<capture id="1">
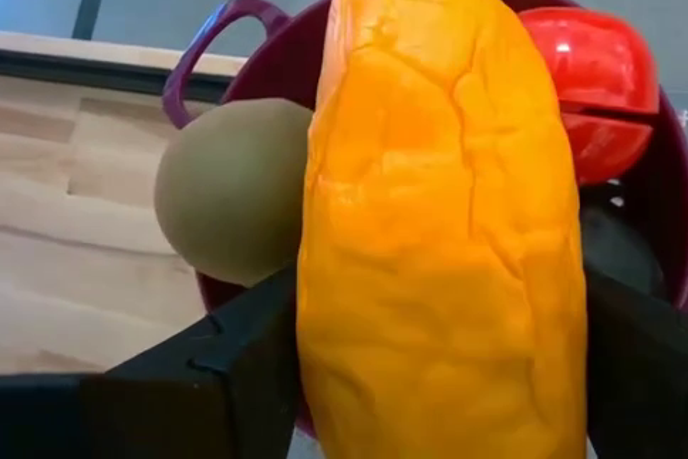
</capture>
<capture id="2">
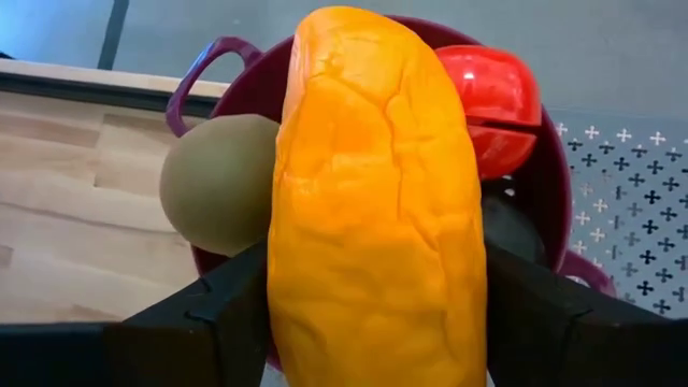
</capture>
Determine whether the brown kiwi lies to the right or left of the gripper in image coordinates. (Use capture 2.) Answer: Left.
